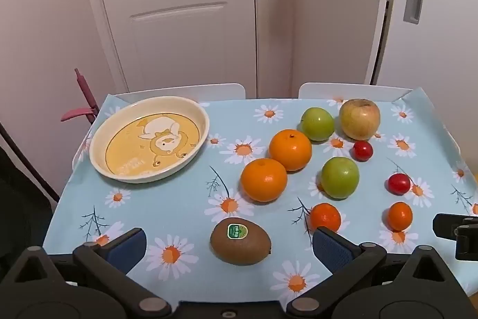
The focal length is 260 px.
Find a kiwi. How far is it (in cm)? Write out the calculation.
Location: (241, 243)
Edges: (211, 234), (270, 250)
Size in the image = sqrt((270 - 211)^2 + (250 - 234)^2) = 61 px
Physical size: about 6.7 cm
Depth = focal length * physical size / size in the image = 260 * 6.7 / 61 = 28.6 cm
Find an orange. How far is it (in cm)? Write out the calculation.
Location: (264, 177)
Edges: (240, 180), (286, 180)
Size in the image = 286 - 240 = 46 px
Physical size: about 5.8 cm
Depth = focal length * physical size / size in the image = 260 * 5.8 / 46 = 32.8 cm
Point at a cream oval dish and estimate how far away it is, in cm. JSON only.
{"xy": [152, 138], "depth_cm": 42.8}
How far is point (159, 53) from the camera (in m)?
1.263
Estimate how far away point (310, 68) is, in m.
0.976
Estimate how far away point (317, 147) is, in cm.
39.7
